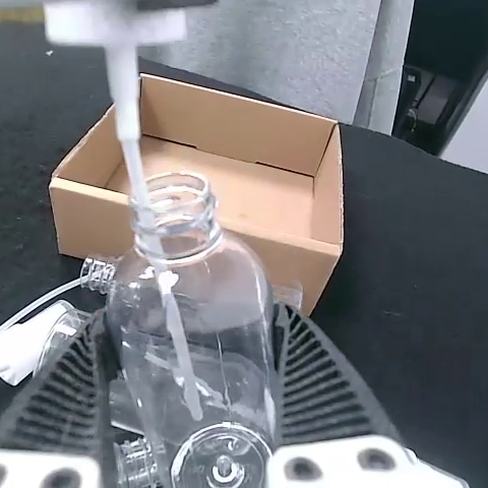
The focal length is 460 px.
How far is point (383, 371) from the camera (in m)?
0.245
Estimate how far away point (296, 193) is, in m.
0.346
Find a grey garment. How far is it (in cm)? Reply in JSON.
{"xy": [326, 58], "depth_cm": 57.5}
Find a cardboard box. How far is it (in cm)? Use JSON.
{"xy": [269, 158], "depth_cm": 35.9}
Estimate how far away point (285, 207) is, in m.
0.334
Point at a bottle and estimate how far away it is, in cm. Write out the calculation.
Location: (218, 447)
Edges: (111, 335), (269, 327)
Apparent span = √((269 - 111)² + (335 - 327)²) = 158 px
Actual span ≈ 4.1 cm
Depth = focal length · actual span / apparent span = 460 · 4.1 / 158 = 11.9 cm
